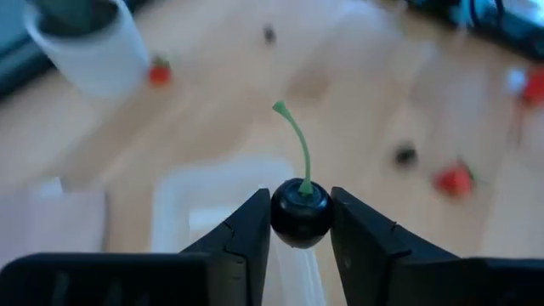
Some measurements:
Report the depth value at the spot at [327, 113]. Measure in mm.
Depth: 350 mm.
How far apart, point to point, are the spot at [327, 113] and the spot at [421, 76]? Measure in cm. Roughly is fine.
I get 16 cm.
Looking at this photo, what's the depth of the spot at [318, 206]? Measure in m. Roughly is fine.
Roughly 0.10 m from the viewpoint.
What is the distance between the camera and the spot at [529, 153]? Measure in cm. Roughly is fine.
I'd say 34 cm.
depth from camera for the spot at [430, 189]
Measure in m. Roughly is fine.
About 0.31 m from the camera.
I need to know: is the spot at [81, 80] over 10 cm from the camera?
Yep.
